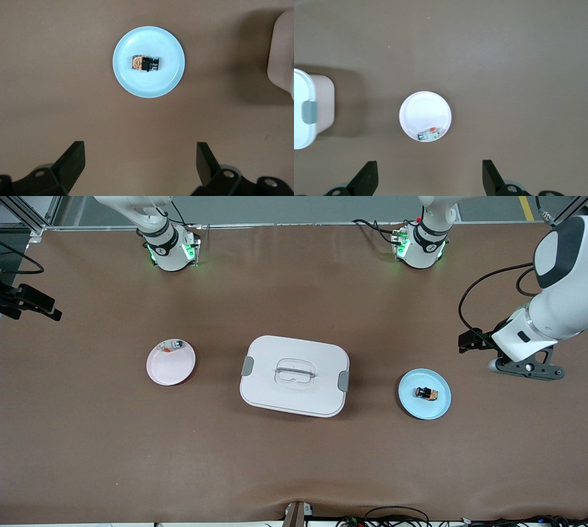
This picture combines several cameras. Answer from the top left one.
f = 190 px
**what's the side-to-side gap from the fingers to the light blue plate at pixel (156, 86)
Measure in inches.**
0.8 right

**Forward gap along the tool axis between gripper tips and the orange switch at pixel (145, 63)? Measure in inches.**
12.5

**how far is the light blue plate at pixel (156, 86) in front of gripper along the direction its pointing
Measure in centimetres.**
35.6

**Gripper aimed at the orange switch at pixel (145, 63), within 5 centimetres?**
no

